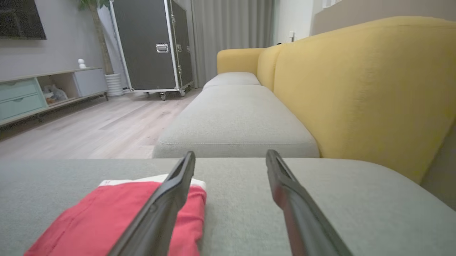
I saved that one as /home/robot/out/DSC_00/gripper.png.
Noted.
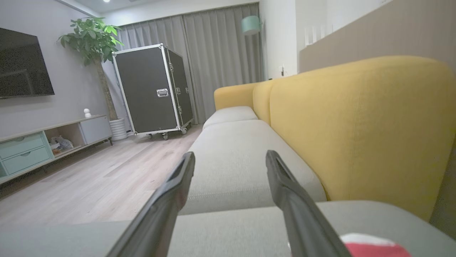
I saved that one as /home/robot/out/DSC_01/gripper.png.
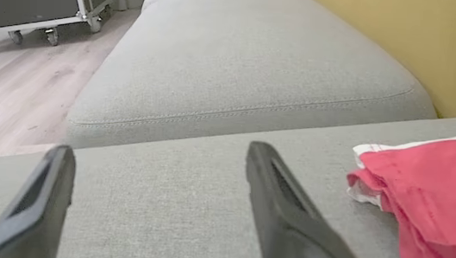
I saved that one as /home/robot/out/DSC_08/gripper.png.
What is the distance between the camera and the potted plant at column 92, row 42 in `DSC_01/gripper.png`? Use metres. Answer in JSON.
{"result_m": 2.51}

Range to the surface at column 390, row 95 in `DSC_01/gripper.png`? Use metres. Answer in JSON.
{"result_m": 0.41}

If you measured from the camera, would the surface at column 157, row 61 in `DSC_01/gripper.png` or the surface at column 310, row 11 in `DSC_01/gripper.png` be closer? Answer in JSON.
{"result": "surface at column 310, row 11 in `DSC_01/gripper.png`"}

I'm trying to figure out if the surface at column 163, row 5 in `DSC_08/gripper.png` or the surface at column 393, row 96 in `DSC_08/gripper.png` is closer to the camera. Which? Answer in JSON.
{"result": "surface at column 393, row 96 in `DSC_08/gripper.png`"}

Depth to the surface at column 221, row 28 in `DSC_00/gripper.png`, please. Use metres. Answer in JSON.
{"result_m": 3.07}

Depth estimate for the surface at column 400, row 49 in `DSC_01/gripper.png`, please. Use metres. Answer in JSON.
{"result_m": 0.59}

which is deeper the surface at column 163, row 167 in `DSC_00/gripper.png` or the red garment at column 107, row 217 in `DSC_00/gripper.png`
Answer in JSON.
{"result": "surface at column 163, row 167 in `DSC_00/gripper.png`"}

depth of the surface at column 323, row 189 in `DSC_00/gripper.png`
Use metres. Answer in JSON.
{"result_m": 0.30}

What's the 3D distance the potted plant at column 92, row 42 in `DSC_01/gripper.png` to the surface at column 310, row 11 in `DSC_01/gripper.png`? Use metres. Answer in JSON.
{"result_m": 2.93}

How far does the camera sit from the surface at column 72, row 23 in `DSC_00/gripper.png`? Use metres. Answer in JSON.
{"result_m": 2.34}

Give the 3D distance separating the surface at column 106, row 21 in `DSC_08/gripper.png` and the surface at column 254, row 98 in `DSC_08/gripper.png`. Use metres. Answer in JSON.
{"result_m": 2.68}

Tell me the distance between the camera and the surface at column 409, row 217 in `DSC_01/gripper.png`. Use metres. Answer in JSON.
{"result_m": 0.34}

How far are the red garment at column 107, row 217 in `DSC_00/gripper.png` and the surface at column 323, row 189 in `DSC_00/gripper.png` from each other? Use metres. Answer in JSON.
{"result_m": 0.32}

